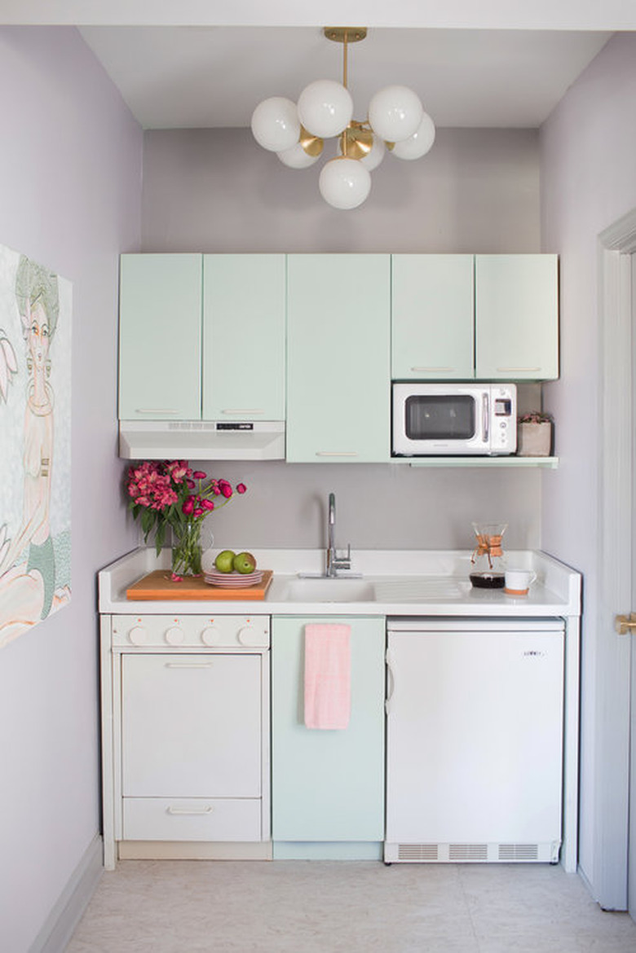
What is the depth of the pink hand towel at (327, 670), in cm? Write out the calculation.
Endpoints: (327, 623), (327, 730)
Real span ≈ 37.1 cm
Span in the image = 730 - 623 = 107 px
Focal length ≈ 800 px
Distance from the camera = focal length * real span / span in the image = 800 * 37.1 / 107 = 277.4 cm
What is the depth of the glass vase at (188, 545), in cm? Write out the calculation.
Endpoints: (187, 521), (186, 576)
Real span ≈ 22.2 cm
Span in the image = sqrt((187 - 186)^2 + (576 - 521)^2) = 55 px
Distance from the camera = focal length * real span / span in the image = 800 * 22.2 / 55 = 322.9 cm
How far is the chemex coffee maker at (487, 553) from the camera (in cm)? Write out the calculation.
Endpoints: (487, 525), (487, 589)
Real span ≈ 25.2 cm
Span in the image = 589 - 525 = 64 px
Distance from the camera = focal length * real span / span in the image = 800 * 25.2 / 64 = 315.0 cm
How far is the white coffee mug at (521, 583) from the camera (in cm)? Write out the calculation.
Endpoints: (504, 578), (535, 578)
Real span ≈ 11.7 cm
Span in the image = 535 - 504 = 31 px
Distance from the camera = focal length * real span / span in the image = 800 * 11.7 / 31 = 301.9 cm
